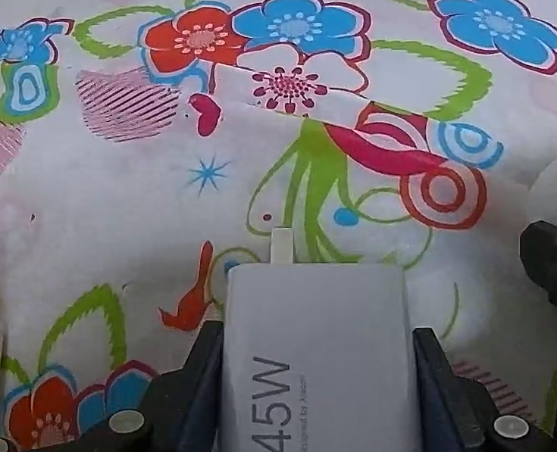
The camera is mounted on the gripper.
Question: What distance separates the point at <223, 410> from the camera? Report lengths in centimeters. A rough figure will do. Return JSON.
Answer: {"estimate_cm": 10}

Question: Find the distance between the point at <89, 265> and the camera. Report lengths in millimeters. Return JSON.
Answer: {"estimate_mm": 154}

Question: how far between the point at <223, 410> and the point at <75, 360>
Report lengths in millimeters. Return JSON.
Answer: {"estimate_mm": 65}

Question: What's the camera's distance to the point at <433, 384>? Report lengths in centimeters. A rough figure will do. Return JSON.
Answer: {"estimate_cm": 9}

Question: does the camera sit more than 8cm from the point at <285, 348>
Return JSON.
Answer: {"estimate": true}

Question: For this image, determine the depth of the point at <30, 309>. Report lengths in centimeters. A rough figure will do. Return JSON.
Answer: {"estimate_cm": 15}

